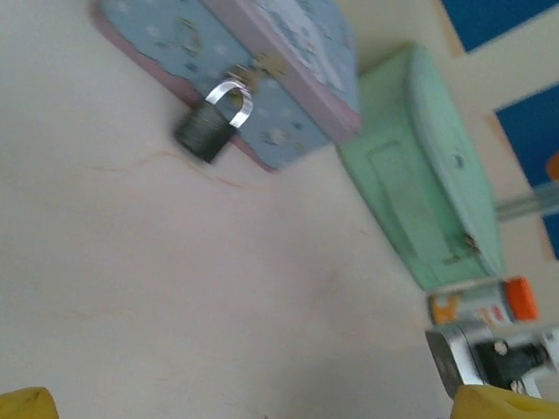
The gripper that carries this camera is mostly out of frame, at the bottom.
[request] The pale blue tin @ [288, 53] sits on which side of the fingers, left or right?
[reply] right
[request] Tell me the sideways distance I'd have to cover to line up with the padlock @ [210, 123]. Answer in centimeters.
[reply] left 2.5 centimeters
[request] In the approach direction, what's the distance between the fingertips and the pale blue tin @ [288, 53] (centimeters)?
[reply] approx. 19.7 centimeters
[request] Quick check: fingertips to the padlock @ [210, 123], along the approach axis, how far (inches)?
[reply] approx. 7.5 inches
